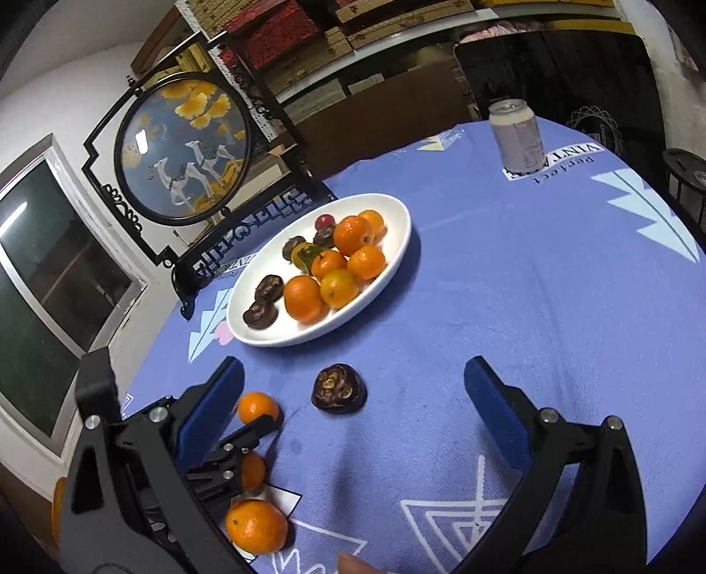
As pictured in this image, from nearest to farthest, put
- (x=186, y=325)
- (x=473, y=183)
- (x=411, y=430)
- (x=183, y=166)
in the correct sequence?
(x=411, y=430), (x=473, y=183), (x=183, y=166), (x=186, y=325)

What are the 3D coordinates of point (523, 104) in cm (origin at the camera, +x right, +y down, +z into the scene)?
(20.8, -21.5, 23.0)

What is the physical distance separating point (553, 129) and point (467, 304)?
1.276 ft

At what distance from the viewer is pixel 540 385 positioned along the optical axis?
0.129 m

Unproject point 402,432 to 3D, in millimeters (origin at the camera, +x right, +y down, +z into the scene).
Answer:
(33, 101, 158)

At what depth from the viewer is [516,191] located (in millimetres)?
268

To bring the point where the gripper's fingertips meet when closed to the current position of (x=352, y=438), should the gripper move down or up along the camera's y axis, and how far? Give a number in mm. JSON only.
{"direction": "down", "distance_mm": 77}

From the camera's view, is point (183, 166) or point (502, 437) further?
point (183, 166)

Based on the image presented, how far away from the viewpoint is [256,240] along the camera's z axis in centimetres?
53.7

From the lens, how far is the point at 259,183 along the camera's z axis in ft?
4.097

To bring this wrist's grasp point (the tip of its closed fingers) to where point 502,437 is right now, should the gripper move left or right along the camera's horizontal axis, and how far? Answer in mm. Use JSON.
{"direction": "right", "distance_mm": 51}

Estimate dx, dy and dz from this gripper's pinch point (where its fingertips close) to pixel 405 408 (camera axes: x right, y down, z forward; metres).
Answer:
(0.035, 0.052, 0.041)

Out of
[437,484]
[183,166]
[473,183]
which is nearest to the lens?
[437,484]

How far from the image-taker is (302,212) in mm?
532

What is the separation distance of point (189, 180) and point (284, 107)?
2.868 ft

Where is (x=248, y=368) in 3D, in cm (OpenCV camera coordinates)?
(-11.9, 10.1, 28.0)

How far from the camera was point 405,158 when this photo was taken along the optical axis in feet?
1.614

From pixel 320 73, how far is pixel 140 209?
914mm

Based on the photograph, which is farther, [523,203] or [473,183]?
[473,183]

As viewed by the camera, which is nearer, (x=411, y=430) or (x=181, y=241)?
(x=411, y=430)

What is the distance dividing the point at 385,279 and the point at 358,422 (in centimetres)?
12.0

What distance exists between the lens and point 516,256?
208mm

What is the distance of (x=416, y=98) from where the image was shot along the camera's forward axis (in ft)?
2.869

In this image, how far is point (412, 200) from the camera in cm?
36.8

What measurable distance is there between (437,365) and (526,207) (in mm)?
196

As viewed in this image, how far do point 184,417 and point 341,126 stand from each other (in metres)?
1.205

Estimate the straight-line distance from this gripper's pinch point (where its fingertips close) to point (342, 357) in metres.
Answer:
0.108
